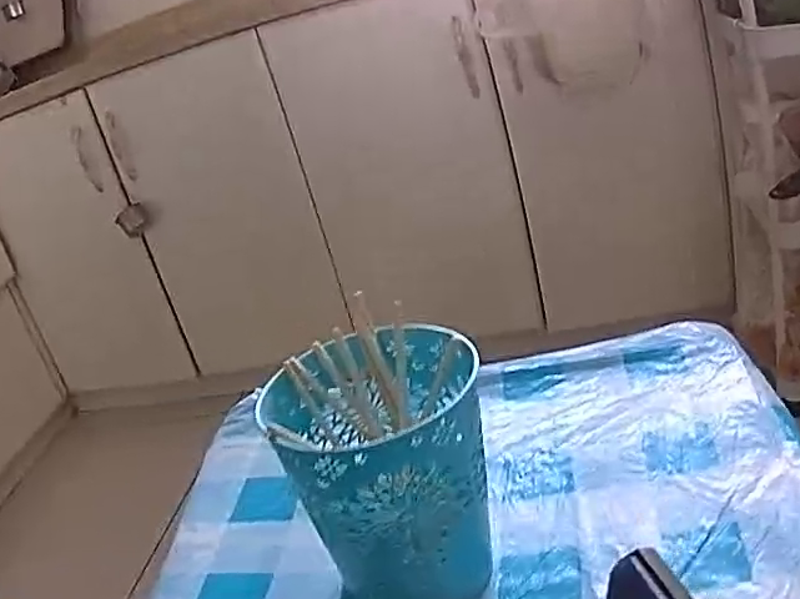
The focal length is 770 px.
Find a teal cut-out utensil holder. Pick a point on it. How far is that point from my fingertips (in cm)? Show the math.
Where the fingertips would meet: pixel (304, 560), depth ≈ 12.9 cm
Teal cut-out utensil holder: pixel (397, 508), depth ≈ 41.1 cm
Forward = object depth − fingertip depth = 41.1 − 12.9 = 28.2 cm
Right of the fingertips ≈ 5.3 cm
Down from the fingertips ≈ 5.1 cm
Straight-line distance = √(forward² + right² + down²) = √(28.2² + 5.3² + 5.1²) = 29.1 cm
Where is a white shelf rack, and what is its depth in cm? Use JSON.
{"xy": [750, 46], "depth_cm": 80.8}
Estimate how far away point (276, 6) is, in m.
1.20
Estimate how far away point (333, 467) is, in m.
0.40
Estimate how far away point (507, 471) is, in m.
0.57
